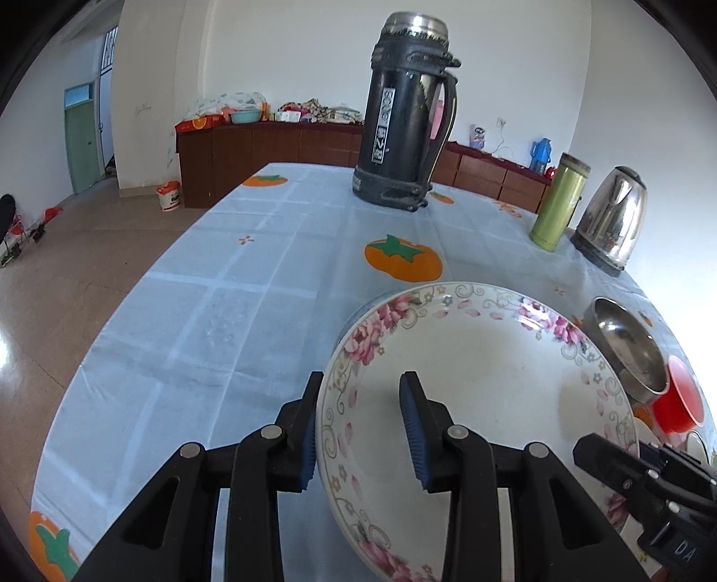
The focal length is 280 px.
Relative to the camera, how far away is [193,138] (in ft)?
5.571

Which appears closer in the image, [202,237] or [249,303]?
[249,303]

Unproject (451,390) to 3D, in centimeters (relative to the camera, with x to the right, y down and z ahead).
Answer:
(4.8, 4.4, 13.7)

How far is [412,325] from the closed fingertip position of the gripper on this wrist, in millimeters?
41

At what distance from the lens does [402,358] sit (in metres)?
0.138

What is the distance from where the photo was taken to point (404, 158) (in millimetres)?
365

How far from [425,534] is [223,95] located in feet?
9.352

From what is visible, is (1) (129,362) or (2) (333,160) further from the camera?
(2) (333,160)

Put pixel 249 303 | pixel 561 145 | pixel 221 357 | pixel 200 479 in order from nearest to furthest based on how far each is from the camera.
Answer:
pixel 200 479, pixel 221 357, pixel 249 303, pixel 561 145

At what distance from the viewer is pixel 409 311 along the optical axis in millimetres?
146

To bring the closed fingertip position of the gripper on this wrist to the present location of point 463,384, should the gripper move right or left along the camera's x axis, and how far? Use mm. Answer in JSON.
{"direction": "right", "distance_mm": 56}

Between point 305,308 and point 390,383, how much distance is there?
0.386 feet

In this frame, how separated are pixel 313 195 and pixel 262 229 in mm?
141

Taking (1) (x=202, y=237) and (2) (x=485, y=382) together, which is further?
(1) (x=202, y=237)

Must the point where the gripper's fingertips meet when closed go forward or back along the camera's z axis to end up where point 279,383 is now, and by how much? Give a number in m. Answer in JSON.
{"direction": "forward", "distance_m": 0.040}

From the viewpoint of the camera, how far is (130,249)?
158.8 centimetres

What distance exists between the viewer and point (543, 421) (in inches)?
4.81

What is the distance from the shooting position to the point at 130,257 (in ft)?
4.973

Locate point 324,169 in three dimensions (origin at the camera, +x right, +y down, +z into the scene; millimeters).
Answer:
(-81, -301, 541)

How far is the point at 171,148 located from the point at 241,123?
108.8 cm

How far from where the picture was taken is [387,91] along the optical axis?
0.985ft

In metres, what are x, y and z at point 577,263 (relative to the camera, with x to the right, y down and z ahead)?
(0.424, -0.090, 0.415)

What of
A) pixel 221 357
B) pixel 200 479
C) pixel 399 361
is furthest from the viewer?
pixel 221 357

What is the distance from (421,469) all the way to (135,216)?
10.449 ft

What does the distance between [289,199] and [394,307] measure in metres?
0.330

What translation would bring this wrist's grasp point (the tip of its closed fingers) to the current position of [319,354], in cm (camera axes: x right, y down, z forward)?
(-2.9, -0.2, 6.2)

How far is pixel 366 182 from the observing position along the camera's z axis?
15.85 inches
